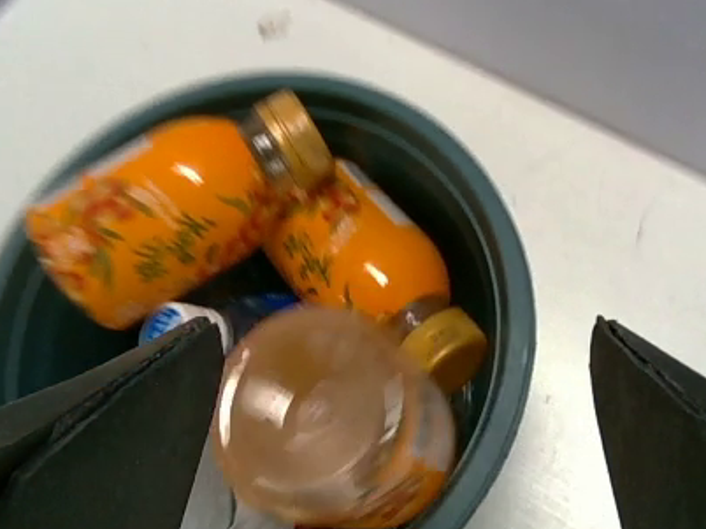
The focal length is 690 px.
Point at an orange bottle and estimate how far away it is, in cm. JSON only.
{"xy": [185, 201], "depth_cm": 26.7}
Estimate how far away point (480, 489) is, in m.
0.24
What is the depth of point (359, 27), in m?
0.62
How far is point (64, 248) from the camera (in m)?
0.26
